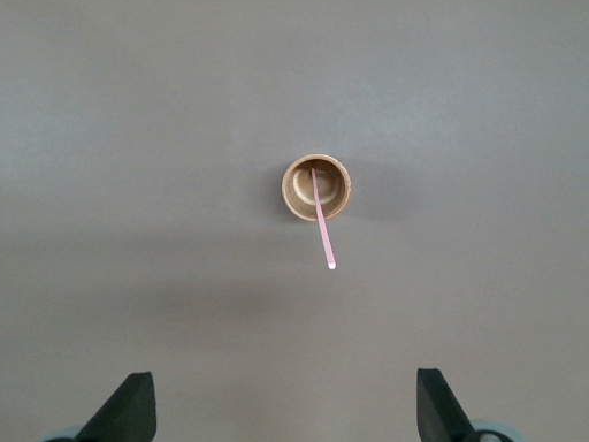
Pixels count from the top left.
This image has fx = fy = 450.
**How far past the fingertips, in the pointing direction, is the pale pink chopstick?**
40 cm

**Where does the pale pink chopstick sit laterally compared with the fingertips?**
right by 2 cm

**Wrist camera view: which way, up or down, to aim the gripper at the pale pink chopstick?**
up

